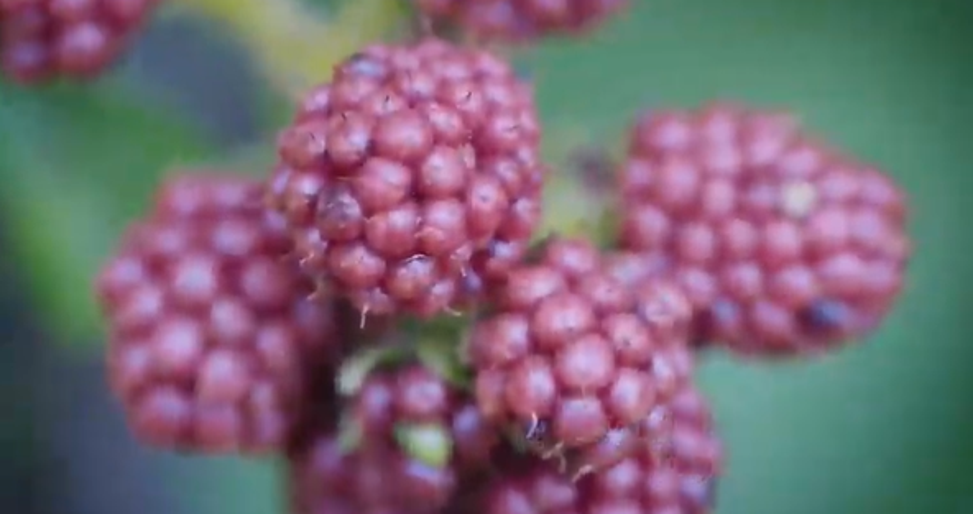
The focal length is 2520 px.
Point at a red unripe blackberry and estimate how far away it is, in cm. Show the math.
Location: (765, 227)
Endpoints: (630, 145), (889, 306)
Span in the image = sqrt((889 - 630)**2 + (306 - 145)**2) = 305 px
True span ~ 1.8 cm
Depth = focal length * true span / span in the image = 2520 * 1.8 / 305 = 14.9 cm
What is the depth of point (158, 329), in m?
0.14
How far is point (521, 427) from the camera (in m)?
0.13
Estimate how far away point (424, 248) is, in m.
0.13
